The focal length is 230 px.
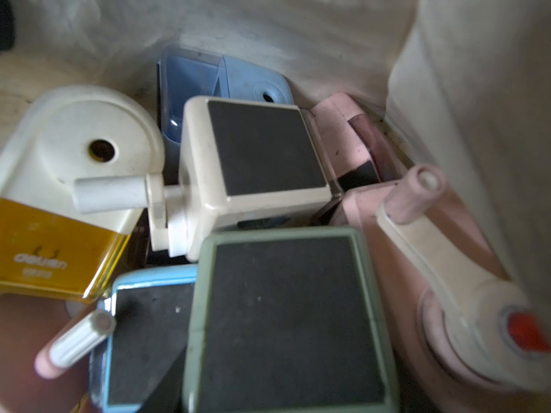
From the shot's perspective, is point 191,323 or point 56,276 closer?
point 191,323

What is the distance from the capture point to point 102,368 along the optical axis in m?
0.106

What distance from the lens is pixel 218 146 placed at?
8.9 cm

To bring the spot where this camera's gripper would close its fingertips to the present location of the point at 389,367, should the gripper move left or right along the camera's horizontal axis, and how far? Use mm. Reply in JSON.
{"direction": "right", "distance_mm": 25}

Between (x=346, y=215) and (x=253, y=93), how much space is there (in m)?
0.092

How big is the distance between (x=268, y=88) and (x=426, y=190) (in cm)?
10.9

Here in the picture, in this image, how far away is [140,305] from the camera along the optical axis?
112 mm

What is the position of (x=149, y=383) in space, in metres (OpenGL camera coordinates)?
(-0.054, -0.072, -0.105)

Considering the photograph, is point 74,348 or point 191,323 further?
point 74,348

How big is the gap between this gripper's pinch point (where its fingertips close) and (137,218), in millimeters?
89

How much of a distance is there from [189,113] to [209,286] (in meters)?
0.064

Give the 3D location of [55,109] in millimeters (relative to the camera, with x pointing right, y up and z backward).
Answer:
(-89, 37, -98)

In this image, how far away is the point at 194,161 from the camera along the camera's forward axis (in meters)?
0.085

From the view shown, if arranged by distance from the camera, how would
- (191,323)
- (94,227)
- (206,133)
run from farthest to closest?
(94,227)
(206,133)
(191,323)

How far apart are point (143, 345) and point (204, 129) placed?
9.3cm

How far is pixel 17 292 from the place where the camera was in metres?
0.101

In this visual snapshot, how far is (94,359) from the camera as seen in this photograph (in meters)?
0.107

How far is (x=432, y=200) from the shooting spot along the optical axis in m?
0.068

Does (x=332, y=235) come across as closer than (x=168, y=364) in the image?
Yes

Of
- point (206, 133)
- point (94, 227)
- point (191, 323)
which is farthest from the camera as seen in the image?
point (94, 227)

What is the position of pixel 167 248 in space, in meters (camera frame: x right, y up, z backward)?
(-0.051, -0.019, -0.113)

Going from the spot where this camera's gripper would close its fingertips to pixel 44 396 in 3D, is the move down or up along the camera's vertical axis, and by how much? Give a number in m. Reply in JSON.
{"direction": "down", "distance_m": 0.022}

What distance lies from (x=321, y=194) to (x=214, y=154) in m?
0.043

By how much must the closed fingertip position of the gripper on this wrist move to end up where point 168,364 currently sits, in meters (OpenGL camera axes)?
(-0.053, -0.016, -0.011)

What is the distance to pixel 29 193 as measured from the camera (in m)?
0.098

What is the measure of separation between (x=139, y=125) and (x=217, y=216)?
0.209 ft

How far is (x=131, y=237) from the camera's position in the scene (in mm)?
124
